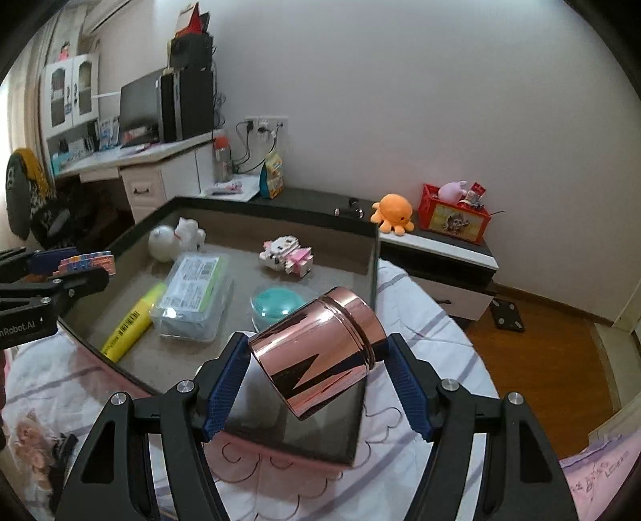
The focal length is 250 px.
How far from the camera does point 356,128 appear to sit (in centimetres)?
102.6

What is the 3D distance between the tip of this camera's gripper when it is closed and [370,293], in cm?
8.9

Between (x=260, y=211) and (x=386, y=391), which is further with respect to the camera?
(x=260, y=211)

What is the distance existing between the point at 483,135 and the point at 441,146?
25.0 centimetres

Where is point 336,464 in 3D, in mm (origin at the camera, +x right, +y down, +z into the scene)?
(11, 94, 96)

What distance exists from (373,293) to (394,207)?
85.0cm

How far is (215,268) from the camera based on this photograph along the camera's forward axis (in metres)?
0.219

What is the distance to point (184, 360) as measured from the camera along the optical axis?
17.7 centimetres

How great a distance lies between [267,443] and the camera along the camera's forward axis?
0.099m

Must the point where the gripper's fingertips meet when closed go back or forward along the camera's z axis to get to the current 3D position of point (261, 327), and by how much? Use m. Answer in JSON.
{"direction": "forward", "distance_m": 0.067}

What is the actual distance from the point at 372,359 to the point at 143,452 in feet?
0.319

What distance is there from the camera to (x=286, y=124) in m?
1.085

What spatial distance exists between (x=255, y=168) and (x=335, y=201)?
496 millimetres

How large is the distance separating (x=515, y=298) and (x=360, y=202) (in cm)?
129.3

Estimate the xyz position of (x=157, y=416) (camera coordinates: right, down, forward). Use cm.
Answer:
(-5.1, 4.6, 5.8)

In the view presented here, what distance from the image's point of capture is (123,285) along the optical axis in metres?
0.226

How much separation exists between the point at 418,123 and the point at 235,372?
4.068 ft

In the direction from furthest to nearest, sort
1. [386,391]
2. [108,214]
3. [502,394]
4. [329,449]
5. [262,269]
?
1. [108,214]
2. [502,394]
3. [262,269]
4. [386,391]
5. [329,449]

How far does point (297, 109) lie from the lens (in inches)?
40.26

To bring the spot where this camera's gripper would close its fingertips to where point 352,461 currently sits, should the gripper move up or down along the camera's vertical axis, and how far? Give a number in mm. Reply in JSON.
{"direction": "down", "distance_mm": 55}

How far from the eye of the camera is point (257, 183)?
119.3cm

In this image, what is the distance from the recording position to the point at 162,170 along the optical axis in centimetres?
82.1

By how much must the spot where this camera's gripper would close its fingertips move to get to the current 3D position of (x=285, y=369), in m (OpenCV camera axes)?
(-0.012, -0.001, -0.041)

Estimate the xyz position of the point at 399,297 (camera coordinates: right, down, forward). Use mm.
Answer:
(90, 24, 254)

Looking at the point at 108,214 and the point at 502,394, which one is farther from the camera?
the point at 108,214

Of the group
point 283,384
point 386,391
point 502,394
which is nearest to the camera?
point 283,384

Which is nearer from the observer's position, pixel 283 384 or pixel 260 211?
pixel 283 384
